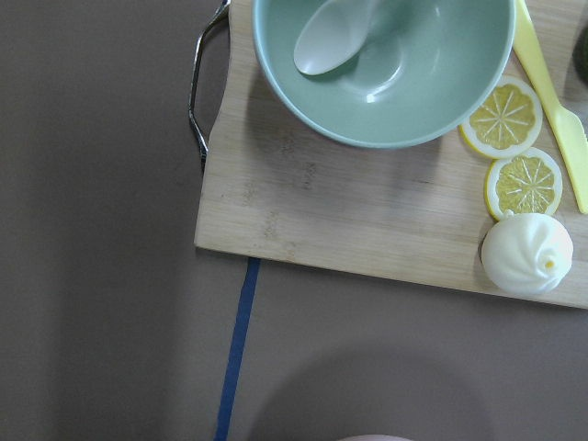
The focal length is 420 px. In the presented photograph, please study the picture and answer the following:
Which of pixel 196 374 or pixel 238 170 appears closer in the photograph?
pixel 238 170

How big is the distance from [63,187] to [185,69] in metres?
0.119

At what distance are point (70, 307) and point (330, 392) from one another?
0.203 m

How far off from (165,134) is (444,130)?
18.5 cm

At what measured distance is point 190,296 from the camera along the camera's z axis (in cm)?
31.0

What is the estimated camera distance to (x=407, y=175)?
30.3cm

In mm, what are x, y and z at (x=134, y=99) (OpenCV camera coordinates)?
(-111, -83, 293)

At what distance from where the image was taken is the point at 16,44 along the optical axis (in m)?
0.285

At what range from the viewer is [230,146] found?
29.0 centimetres

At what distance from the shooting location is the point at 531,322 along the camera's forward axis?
1.083 feet

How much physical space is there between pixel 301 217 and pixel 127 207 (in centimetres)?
12.4

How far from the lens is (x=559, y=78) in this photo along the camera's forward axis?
305 millimetres

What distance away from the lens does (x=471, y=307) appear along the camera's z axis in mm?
325

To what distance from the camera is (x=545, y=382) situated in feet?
1.104

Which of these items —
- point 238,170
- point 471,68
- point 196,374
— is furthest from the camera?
point 196,374

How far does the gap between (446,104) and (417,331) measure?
17.3 cm

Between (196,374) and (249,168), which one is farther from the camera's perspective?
(196,374)

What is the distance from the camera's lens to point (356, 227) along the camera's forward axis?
0.304 metres

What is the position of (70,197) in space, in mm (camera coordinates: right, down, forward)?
(-157, -15, 297)

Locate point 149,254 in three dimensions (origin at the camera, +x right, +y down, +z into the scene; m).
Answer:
(-0.104, 0.025, 0.305)

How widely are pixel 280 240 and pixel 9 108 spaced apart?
20.6cm

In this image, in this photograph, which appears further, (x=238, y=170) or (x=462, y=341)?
(x=462, y=341)

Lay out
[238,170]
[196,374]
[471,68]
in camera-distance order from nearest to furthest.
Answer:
[471,68] → [238,170] → [196,374]
